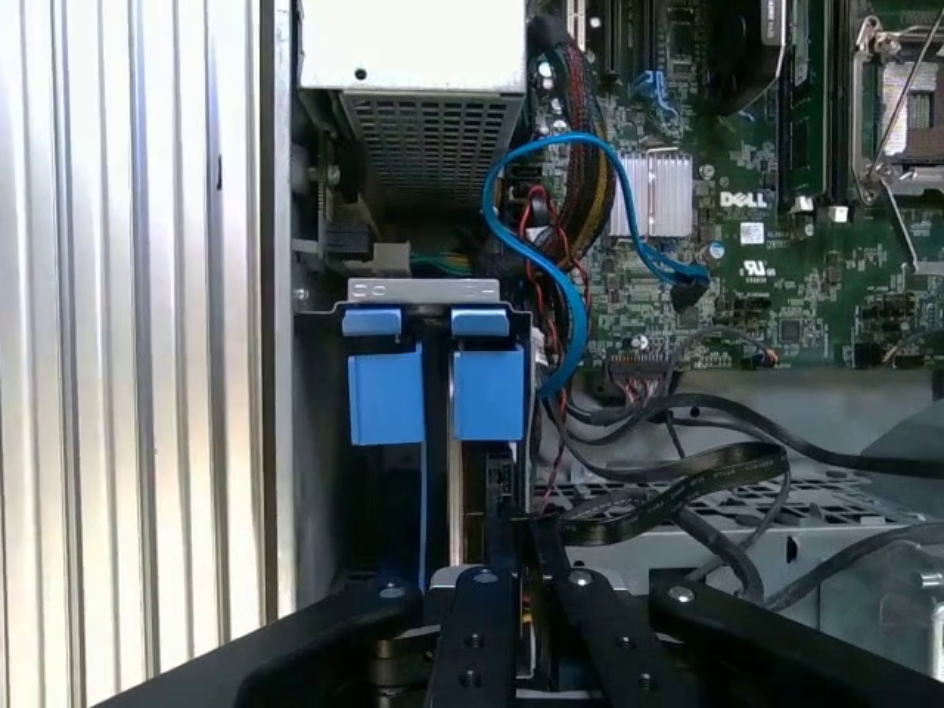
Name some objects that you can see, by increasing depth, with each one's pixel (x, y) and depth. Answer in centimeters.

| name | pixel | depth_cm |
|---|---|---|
| black flat cable | [900, 536] | 20.1 |
| multicolored wire bundle | [590, 186] | 24.2 |
| black cooling fan | [748, 47] | 25.2 |
| silver heatsink | [661, 183] | 30.3 |
| corrugated metal panel | [132, 519] | 30.8 |
| blue cable | [671, 272] | 31.0 |
| green motherboard | [798, 261] | 31.7 |

